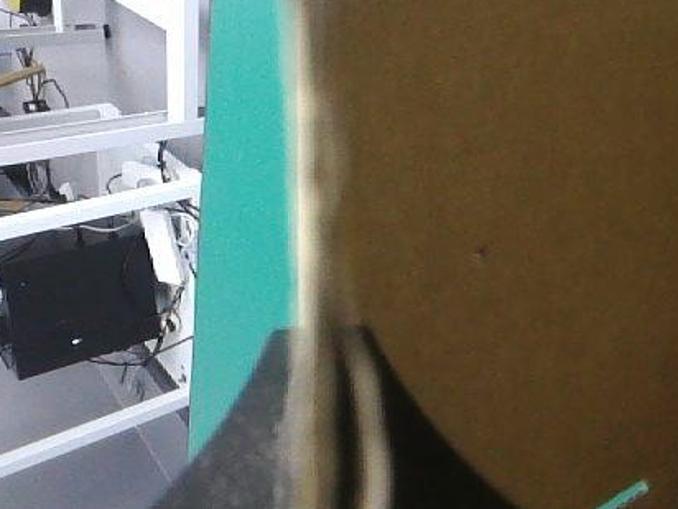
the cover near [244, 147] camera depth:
59.1 centimetres
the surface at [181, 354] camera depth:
283.8 centimetres
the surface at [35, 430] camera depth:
314.4 centimetres
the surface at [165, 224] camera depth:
254.5 centimetres
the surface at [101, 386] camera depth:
334.0 centimetres
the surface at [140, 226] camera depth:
257.9 centimetres
